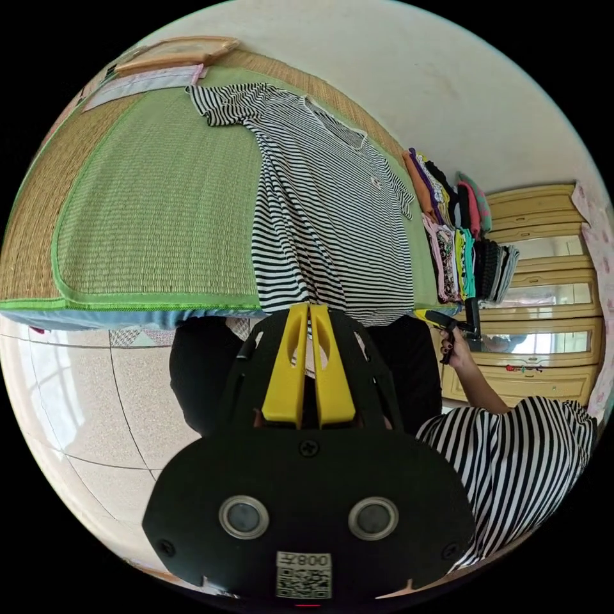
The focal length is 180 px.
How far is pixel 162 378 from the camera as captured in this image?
693 mm

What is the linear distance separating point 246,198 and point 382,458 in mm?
391

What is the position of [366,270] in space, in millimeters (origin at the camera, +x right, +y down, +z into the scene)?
(164, -113, 484)

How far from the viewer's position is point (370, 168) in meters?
0.567

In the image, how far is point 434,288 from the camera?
868 millimetres

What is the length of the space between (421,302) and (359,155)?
0.684 m

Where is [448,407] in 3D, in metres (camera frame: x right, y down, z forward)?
(1.412, 0.965, 1.319)

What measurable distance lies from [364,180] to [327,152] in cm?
17.3

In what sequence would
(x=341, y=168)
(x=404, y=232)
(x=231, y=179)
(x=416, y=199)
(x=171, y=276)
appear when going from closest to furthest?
(x=171, y=276)
(x=231, y=179)
(x=341, y=168)
(x=404, y=232)
(x=416, y=199)

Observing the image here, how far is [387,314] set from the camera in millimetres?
566

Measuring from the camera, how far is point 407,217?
28.58 inches

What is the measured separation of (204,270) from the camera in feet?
0.818

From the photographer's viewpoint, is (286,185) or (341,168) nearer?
(286,185)

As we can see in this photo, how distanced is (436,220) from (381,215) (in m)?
0.683

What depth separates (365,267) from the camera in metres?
0.483

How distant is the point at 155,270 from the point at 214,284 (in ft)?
0.324

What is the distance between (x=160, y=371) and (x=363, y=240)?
1060mm

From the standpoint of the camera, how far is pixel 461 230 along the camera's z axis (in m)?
0.786

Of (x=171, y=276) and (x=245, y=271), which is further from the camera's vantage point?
(x=245, y=271)

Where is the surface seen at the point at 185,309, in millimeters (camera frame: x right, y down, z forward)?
(-190, -2, 240)

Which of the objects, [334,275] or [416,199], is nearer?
[334,275]

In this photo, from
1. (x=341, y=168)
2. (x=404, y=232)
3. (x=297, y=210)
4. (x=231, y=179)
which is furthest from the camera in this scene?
(x=404, y=232)

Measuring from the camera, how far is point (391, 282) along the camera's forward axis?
566 millimetres
